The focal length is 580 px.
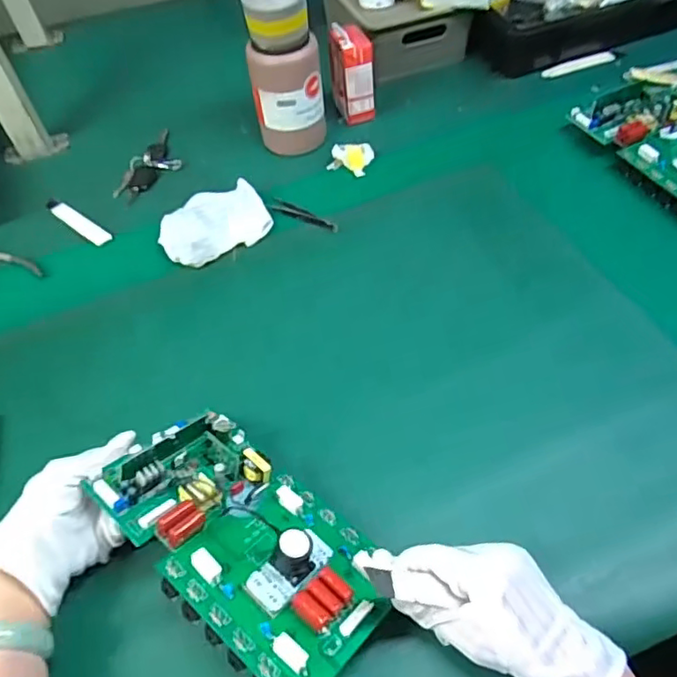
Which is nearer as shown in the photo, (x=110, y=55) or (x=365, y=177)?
(x=365, y=177)

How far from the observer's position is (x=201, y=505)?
423 mm

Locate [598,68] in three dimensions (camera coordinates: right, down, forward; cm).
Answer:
(37.5, -39.0, 83.3)

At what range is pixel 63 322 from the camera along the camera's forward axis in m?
0.62

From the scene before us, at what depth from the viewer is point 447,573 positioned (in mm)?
391

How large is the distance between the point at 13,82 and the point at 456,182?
590 mm

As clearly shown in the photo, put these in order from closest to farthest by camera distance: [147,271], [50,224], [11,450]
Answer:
[11,450] → [147,271] → [50,224]

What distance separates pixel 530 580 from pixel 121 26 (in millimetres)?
1135

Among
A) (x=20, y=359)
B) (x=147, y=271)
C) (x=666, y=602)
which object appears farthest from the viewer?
(x=147, y=271)

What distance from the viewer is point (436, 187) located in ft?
2.33

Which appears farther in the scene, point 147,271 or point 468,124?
point 468,124

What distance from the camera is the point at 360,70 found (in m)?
0.75

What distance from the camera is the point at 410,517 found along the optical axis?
519 millimetres

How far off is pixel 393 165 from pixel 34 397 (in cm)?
49.3

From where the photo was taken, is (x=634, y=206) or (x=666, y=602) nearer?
(x=666, y=602)

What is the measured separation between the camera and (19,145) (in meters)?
0.80

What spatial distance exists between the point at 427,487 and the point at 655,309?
41.0 centimetres

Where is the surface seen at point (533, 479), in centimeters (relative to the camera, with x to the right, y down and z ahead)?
(16.8, 12.2, 49.8)

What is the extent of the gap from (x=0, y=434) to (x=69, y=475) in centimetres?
15.5

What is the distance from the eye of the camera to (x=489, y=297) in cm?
57.9

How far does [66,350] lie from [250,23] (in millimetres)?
421

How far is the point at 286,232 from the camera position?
2.223ft

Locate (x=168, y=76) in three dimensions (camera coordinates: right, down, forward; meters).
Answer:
(-0.280, -0.433, 0.953)
